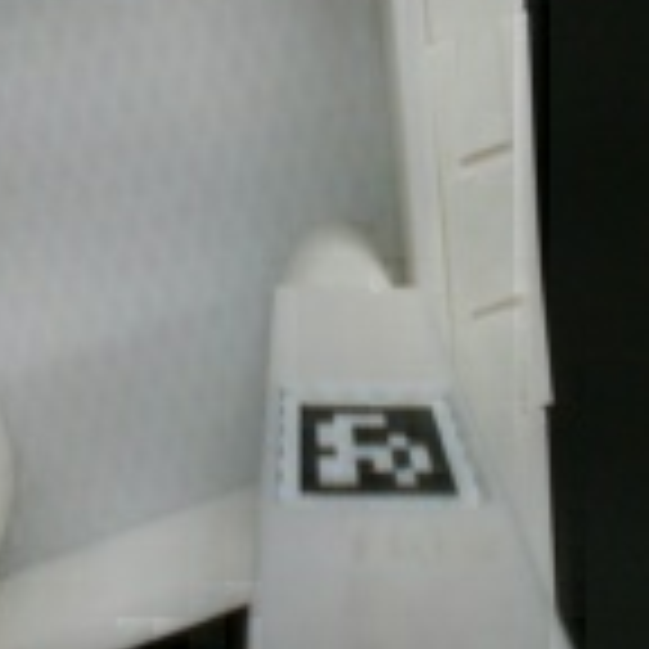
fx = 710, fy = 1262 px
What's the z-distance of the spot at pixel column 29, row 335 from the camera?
18.4 centimetres
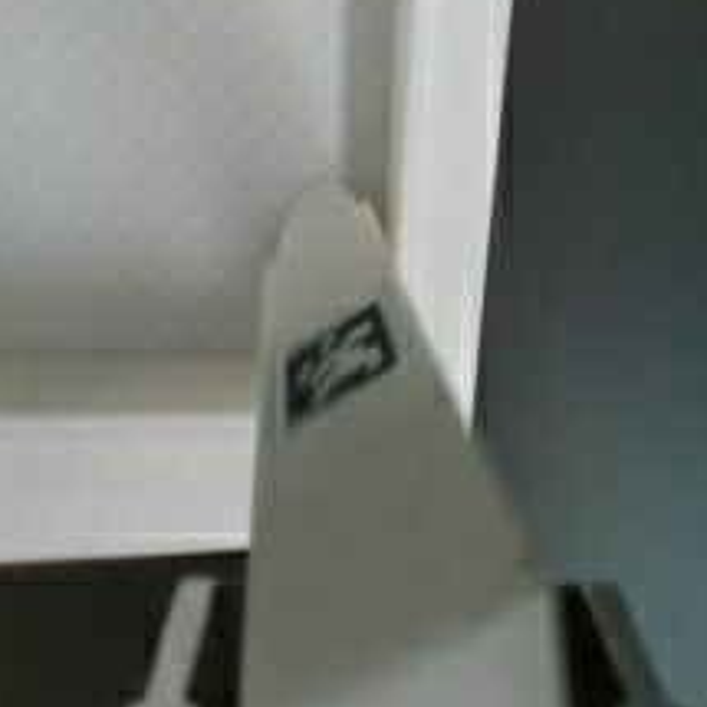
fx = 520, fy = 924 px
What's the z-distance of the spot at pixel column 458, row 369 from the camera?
16.3 centimetres
